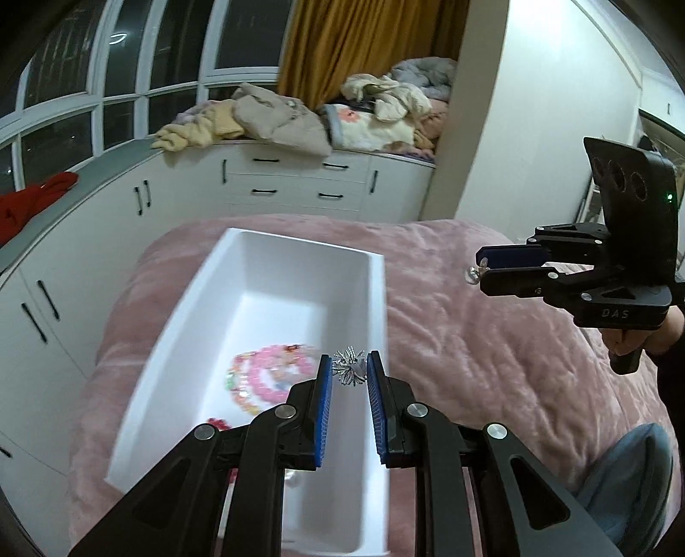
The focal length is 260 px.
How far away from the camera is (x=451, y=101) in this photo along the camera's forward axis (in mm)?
1053

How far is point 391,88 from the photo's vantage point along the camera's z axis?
1.05 metres

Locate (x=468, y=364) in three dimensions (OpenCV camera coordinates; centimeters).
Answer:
(17.7, 10.1, 34.0)

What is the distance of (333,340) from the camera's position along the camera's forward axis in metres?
0.32

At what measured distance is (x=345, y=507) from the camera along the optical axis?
0.492ft

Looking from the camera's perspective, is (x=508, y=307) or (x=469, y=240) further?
(x=469, y=240)

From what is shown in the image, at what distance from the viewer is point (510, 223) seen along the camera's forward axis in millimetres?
1234

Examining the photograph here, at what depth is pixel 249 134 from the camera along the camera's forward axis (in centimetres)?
103.0

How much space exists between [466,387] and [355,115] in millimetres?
1269

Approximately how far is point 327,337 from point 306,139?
109.4 cm

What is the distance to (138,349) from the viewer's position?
25.0 centimetres

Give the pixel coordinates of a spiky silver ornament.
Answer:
(349, 368)

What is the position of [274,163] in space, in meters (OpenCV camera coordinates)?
(-0.361, -0.668, 1.186)

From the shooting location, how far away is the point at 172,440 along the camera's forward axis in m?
0.17

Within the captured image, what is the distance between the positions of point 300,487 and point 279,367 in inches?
5.27

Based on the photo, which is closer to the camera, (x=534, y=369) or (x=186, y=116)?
(x=534, y=369)

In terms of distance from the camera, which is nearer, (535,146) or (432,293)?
(432,293)

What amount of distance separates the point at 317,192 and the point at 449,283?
1096 millimetres
